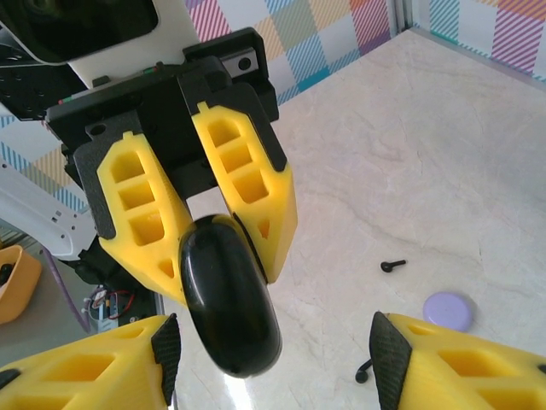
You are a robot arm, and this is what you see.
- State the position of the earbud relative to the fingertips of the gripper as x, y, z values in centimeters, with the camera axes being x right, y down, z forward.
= (16.4, 4.4, 35.1)
